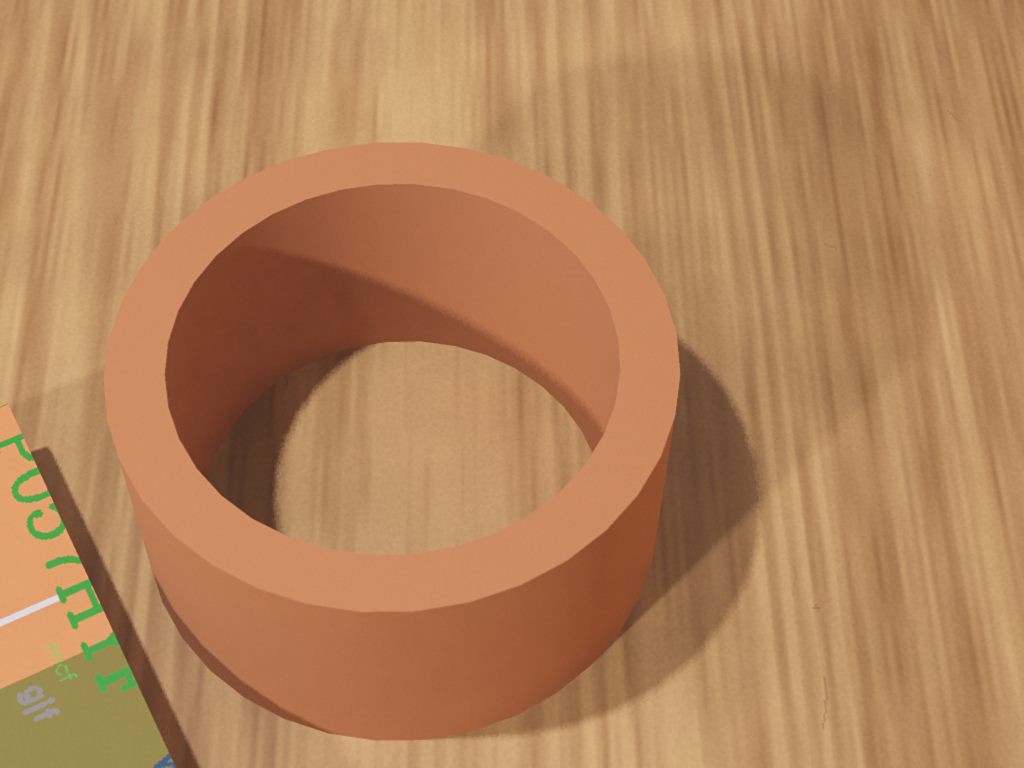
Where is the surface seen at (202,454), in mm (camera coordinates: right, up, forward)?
(-58, -13, 345)

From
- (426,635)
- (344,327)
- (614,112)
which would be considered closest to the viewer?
(426,635)

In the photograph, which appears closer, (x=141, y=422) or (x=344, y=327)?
(x=141, y=422)

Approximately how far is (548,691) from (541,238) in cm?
8.0

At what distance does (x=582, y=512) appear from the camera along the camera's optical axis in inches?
11.50

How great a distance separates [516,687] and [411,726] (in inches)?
0.76

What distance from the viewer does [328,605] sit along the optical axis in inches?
11.10

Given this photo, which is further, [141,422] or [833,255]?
[833,255]

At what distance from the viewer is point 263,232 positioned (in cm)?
32.8

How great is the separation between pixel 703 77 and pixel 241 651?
17.7 cm

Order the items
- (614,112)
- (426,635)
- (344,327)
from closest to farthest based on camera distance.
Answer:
(426,635) < (344,327) < (614,112)

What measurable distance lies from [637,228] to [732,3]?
72 mm

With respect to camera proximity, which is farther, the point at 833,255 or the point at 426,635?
the point at 833,255

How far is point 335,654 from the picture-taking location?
295mm

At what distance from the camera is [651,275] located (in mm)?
319

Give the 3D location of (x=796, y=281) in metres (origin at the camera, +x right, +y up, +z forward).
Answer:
(0.059, 0.021, 0.380)

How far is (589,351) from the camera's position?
33.6cm

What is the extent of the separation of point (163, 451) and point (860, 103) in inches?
7.42

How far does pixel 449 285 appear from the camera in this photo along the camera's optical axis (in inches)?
13.91

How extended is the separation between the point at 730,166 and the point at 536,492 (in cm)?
9.3

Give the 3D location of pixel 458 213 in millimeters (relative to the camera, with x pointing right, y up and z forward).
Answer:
(-10, 31, 335)

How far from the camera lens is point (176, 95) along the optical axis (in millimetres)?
407

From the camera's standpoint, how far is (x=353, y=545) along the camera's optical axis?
343mm
